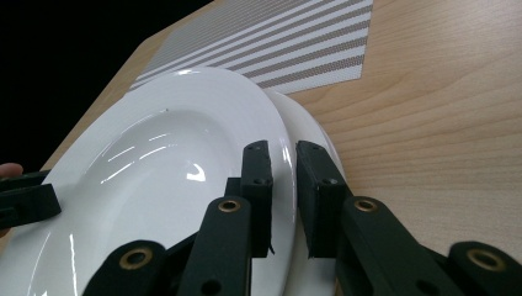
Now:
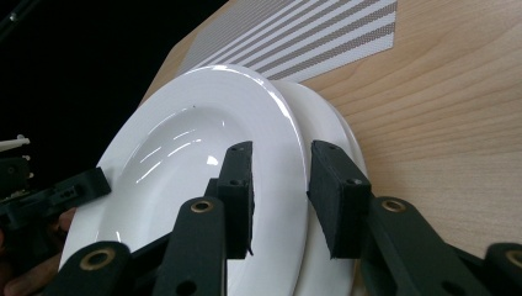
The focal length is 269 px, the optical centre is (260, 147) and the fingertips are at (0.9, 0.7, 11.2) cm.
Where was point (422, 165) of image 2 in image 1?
[377, 194]
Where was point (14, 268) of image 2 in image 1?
out of view
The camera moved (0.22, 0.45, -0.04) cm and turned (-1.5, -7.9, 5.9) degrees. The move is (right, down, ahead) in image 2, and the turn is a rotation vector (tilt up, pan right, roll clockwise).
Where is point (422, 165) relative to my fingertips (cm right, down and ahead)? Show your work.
Same point in image 1: (377, 194)
Lens distortion: small
Without the rotation = (377, 194) rotated by (1.5, 7.9, -5.9) degrees = (428, 175)
Parallax in y = 175 - 165 = 10 px
Pixels from centre = 175 - 147 = 28 px
Depth = (focal length * move down - pixels from centre * move ahead) / parallax = (269 * 0.45 - 28 * (-0.04)) / 10 = (121.05 - (-1.12)) / 10 = 122.17 / 10 = 12.2 cm
Right of the camera = (x - centre x) * depth / focal length = (422 - 260) * 12.2 / 269 = 7.3 cm
Down from the camera = (y - centre y) * depth / focal length = (165 - 147) * 12.2 / 269 = 0.8 cm
From the fingertips = (right, down, depth) - fingertips = (7.3, 0.8, 12.2) - (0.9, 0.7, 11.2) = (6.4, 0.1, 1.0) cm
Would closing now pinch that exact spot? no
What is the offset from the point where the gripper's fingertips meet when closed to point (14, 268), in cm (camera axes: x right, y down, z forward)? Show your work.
Same point in image 1: out of view, so can't triangulate
Depth by eye ≈ 22.7 cm
Right of the camera ≈ -21.0 cm
Down from the camera ≈ 10.2 cm
From the fingertips = (right, down, depth) - fingertips = (-21.0, 10.2, 22.7) - (0.9, 0.7, 11.2) = (-21.9, 9.5, 11.5) cm
Would closing now pinch that exact spot? no
